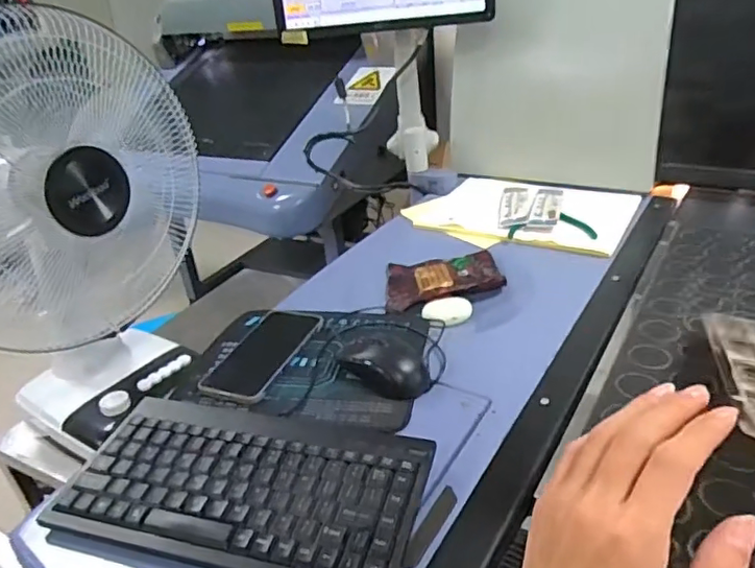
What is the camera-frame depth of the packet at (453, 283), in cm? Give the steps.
Edges: (385, 292), (504, 275)
Real span parallel to the image plane ≈ 16.7 cm
Apparent span = √((504 − 385)² + (292 − 275)²) = 120 px
Focal length ≈ 590 px
Depth = focal length × real span / apparent span = 590 × 16.7 / 120 = 82.1 cm
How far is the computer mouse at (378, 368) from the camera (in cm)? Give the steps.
Edges: (352, 340), (424, 393)
Real span parallel to the image plane ≈ 9.3 cm
Apparent span = √((424 − 352)² + (393 − 340)²) = 89 px
Depth = focal length × real span / apparent span = 590 × 9.3 / 89 = 61.7 cm
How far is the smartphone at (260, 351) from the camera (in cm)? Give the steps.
Edges: (308, 314), (224, 398)
Real span parallel to the image plane ≈ 13.4 cm
Apparent span = √((308 − 224)² + (398 − 314)²) = 119 px
Depth = focal length × real span / apparent span = 590 × 13.4 / 119 = 66.4 cm
